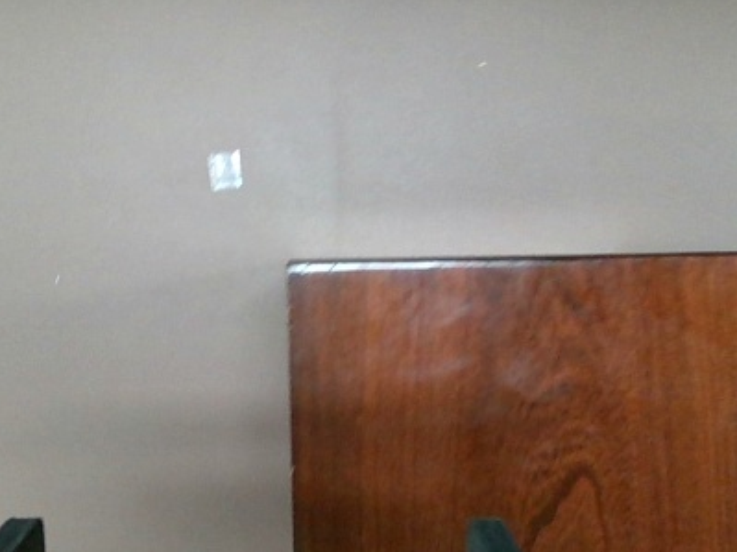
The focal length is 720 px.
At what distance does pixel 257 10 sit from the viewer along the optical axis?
0.579 metres

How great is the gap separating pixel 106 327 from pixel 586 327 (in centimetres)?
37.9

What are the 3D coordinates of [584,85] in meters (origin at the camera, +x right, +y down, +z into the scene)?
(0.176, -0.156, 0.602)

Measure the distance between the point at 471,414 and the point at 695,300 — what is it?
135 millimetres

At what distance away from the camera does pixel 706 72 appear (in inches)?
23.98

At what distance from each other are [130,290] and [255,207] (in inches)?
4.91

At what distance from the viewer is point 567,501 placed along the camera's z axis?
39.8cm

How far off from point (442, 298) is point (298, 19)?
31.1cm

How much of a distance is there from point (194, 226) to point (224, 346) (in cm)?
10.2

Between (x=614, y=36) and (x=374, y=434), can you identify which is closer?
(x=374, y=434)

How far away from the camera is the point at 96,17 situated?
0.569m

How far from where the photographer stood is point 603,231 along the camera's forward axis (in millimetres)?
606

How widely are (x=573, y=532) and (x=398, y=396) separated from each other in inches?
4.75

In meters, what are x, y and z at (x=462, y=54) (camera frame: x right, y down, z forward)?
(0.076, -0.182, 0.594)

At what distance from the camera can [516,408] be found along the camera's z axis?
394 millimetres

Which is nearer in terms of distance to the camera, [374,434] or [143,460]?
[374,434]

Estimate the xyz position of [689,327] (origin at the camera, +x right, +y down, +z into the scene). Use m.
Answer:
(0.171, 0.028, 0.400)

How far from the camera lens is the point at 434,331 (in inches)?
15.31

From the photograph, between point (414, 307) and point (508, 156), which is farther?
point (508, 156)

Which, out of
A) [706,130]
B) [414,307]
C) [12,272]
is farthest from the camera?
[706,130]

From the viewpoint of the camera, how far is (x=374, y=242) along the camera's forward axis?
592 mm

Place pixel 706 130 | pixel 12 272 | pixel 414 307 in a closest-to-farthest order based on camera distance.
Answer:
pixel 414 307 < pixel 12 272 < pixel 706 130

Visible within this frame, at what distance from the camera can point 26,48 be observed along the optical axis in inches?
22.23
